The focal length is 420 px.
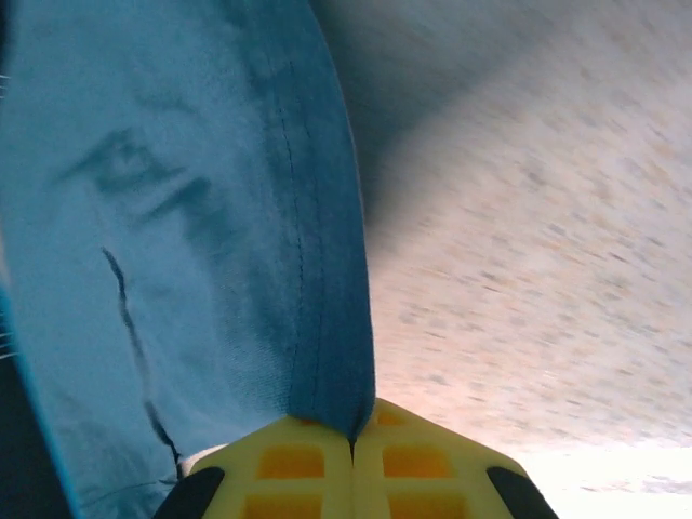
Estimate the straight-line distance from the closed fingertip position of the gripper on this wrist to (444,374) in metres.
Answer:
0.12

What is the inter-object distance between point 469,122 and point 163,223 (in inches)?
7.32

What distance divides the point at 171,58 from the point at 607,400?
26.8 cm

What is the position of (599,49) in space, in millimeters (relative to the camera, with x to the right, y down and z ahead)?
(84, -72, 140)

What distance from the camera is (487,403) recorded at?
0.627 feet

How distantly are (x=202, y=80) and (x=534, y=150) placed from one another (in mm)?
169

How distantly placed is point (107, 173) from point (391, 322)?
210 mm

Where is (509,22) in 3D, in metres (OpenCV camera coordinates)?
(0.060, -0.089, 0.155)

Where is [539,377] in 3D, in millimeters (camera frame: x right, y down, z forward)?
(79, 47, 174)

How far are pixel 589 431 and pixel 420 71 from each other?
163 mm

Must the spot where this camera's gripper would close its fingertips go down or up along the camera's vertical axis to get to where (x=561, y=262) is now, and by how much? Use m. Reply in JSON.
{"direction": "up", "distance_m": 0.035}

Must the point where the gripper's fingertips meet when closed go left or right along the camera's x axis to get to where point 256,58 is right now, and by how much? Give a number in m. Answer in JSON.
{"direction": "left", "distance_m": 0.044}

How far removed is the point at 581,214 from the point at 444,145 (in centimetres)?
6.0

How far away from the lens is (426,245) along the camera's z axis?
0.19 m

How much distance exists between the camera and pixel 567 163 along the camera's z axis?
15.2cm

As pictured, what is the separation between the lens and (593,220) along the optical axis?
0.495ft

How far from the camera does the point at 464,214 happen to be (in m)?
0.18

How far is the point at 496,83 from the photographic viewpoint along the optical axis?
162 millimetres

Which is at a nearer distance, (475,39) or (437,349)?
(475,39)

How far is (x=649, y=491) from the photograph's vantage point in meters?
0.16

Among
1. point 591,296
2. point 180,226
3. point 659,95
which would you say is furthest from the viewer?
point 180,226

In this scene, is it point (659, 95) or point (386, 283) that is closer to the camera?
point (659, 95)

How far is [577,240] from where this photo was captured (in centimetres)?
15.6

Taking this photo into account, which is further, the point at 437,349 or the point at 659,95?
the point at 437,349

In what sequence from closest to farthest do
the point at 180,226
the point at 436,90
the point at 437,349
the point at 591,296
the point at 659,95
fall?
the point at 659,95
the point at 591,296
the point at 436,90
the point at 437,349
the point at 180,226

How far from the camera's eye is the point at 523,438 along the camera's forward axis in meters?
0.18

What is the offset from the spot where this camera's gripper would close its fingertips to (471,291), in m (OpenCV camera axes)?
(0.053, -0.023, 0.092)
